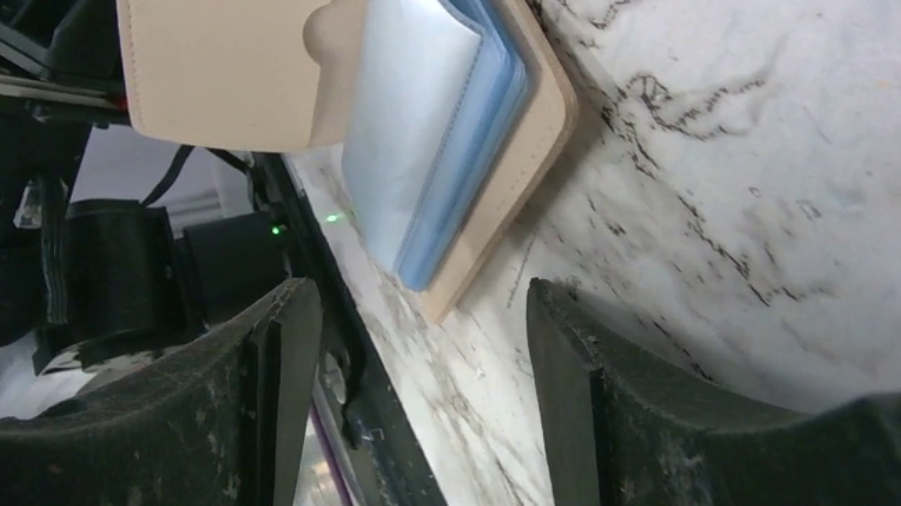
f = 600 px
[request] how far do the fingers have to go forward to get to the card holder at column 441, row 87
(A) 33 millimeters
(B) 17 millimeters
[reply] A
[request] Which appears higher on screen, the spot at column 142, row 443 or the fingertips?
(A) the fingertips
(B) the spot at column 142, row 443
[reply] A
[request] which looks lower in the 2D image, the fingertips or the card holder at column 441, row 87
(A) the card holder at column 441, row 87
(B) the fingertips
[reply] B
